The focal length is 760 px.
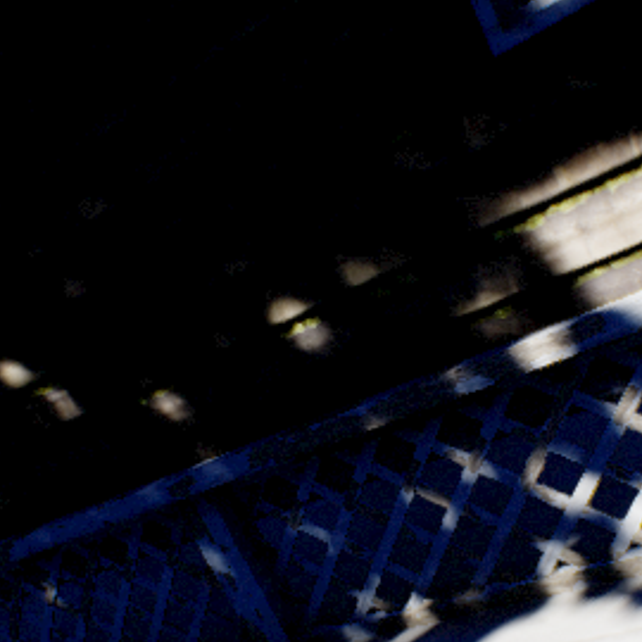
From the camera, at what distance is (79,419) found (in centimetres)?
361

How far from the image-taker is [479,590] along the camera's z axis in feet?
10.2

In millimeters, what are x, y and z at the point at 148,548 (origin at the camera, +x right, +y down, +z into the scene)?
(-855, 1155, 3790)

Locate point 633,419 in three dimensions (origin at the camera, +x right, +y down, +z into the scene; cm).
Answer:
(116, 37, 272)

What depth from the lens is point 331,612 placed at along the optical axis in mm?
3828

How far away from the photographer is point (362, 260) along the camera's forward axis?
2.88m

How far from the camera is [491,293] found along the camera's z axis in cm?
272

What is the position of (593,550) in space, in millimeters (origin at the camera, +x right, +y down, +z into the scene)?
(1198, 1007, 3162)

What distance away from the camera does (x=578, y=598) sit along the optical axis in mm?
2862

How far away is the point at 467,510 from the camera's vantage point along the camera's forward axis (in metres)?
3.06

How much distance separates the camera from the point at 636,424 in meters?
2.72

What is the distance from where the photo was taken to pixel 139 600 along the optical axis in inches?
222
